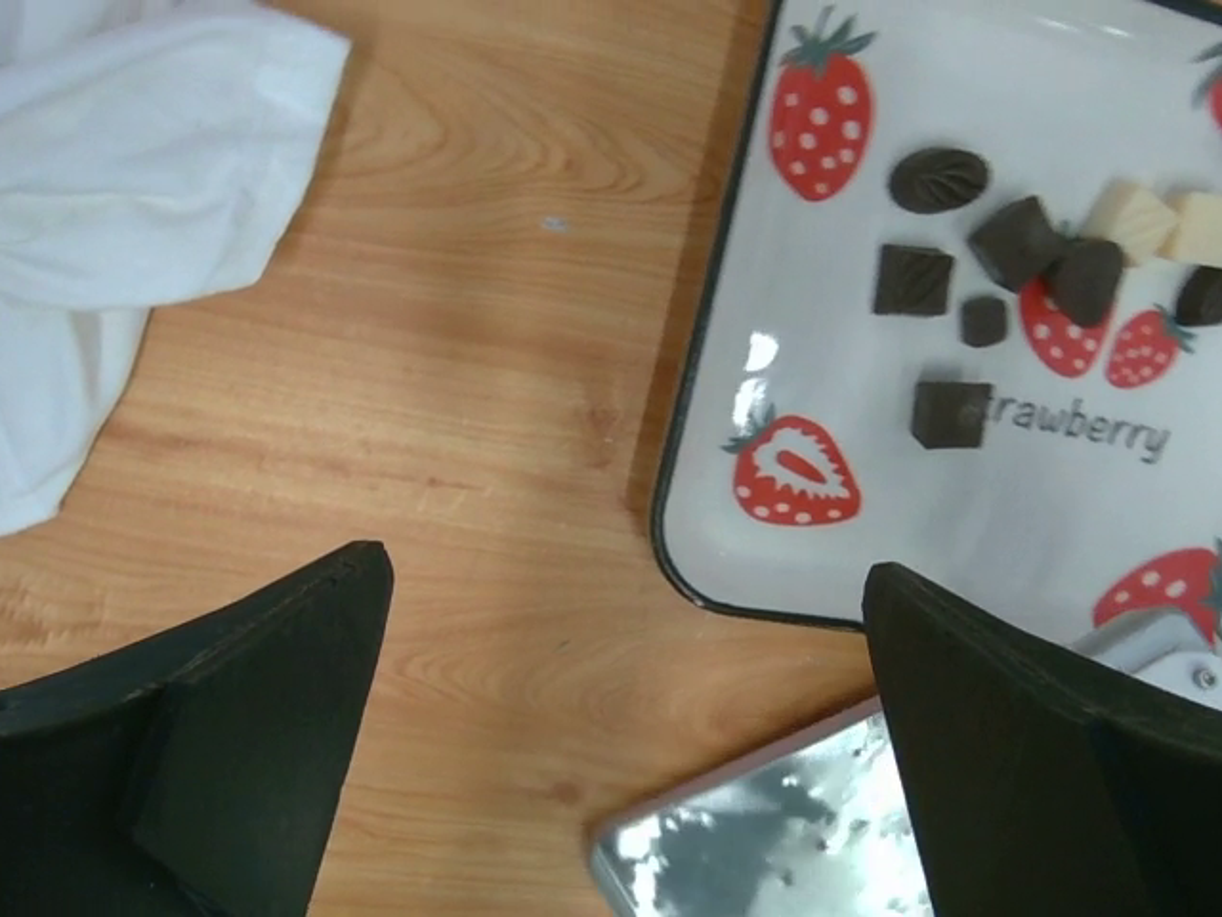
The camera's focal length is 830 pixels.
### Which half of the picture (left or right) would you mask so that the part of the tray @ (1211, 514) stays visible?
left

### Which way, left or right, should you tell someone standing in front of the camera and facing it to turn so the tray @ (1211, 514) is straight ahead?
left

